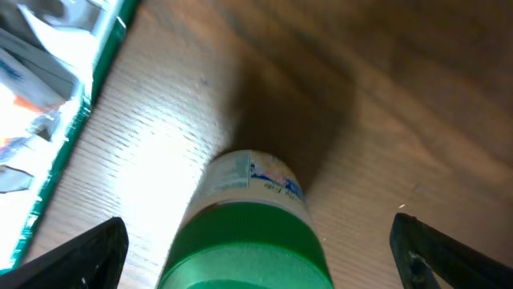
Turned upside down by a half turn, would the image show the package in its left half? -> No.
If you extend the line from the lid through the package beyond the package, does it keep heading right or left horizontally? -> Left.
